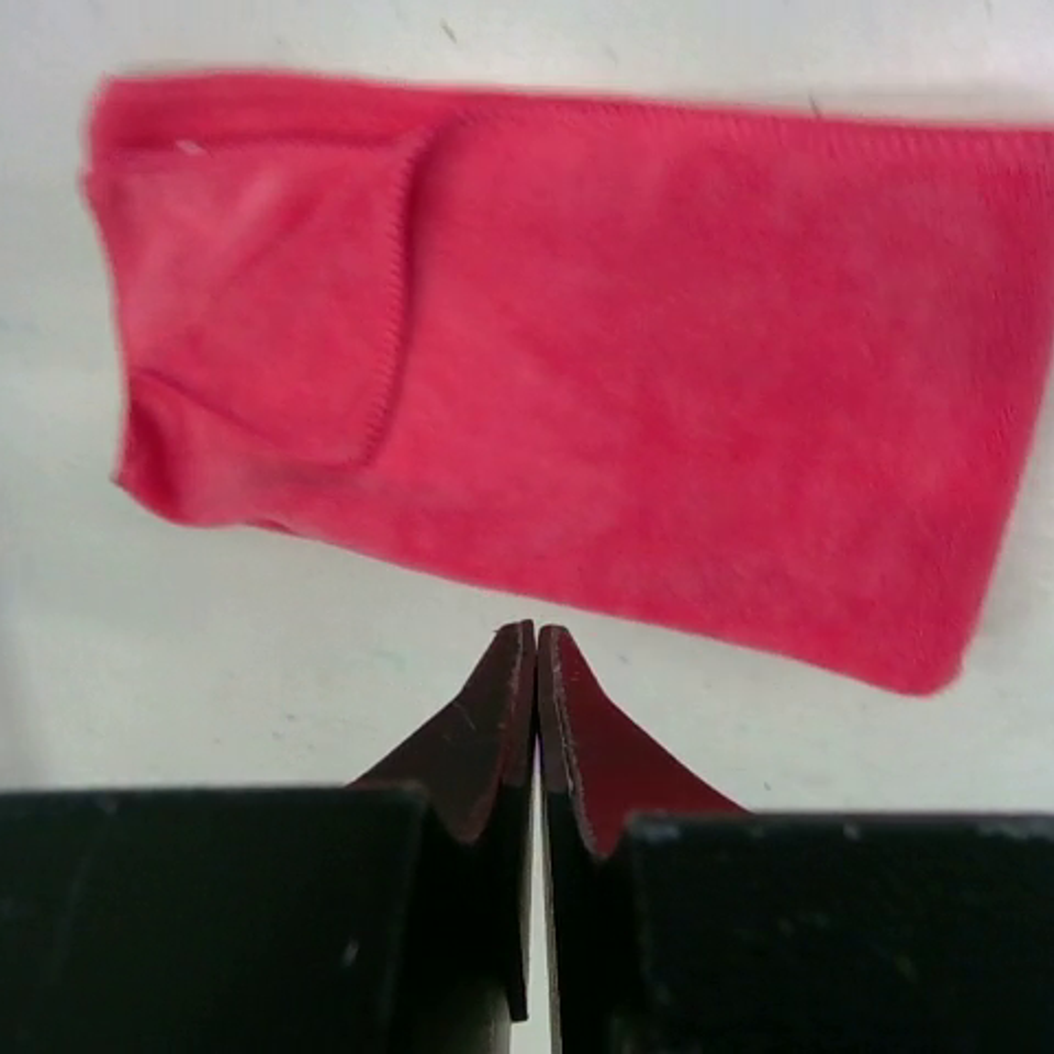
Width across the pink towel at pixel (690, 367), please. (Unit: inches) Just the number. 5.9
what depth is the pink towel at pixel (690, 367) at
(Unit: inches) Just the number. 9.8
